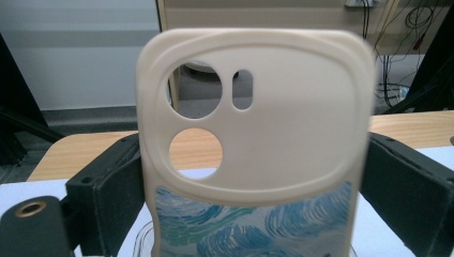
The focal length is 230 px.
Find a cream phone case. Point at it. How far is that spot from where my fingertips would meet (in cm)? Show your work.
Where the fingertips would meet: pixel (248, 141), depth: about 11.2 cm
Cream phone case: pixel (257, 133), depth: about 7.7 cm
Forward = object depth - fingertip depth = 7.7 - 11.2 = -3.5 cm
Right of the fingertips: about 0.0 cm
Down from the fingertips: about -0.5 cm
Distance = sqrt(forward^2 + right^2 + down^2) = sqrt((-3.5)^2 + 0.0^2 + (-0.5)^2) = 3.5 cm
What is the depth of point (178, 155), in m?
0.27
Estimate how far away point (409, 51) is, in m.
1.40
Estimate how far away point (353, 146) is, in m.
0.08
